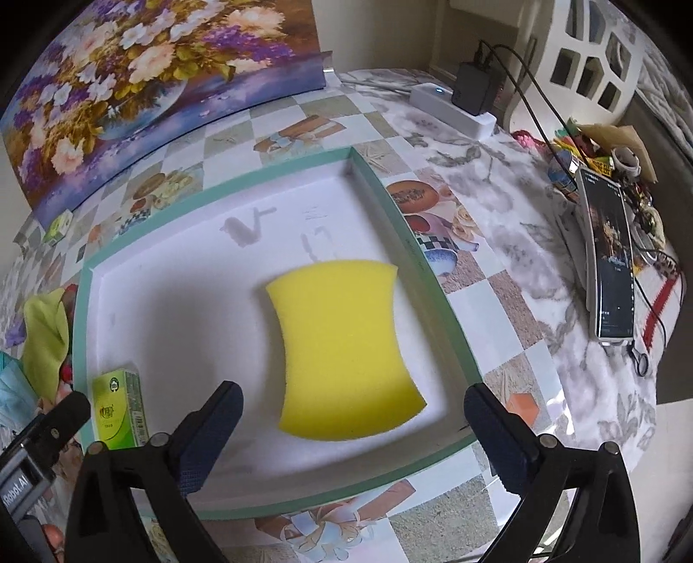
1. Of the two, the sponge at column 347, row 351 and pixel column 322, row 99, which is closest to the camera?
The sponge at column 347, row 351 is closer to the camera.
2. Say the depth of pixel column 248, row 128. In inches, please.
Looks like 10.5 in.
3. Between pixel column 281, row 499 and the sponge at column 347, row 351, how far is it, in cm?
The distance is about 10.7 cm.
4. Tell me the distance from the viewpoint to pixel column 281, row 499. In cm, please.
It's about 13.1 cm away.
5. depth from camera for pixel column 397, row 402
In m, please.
About 0.126 m.
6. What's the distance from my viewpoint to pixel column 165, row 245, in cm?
20.1 cm.
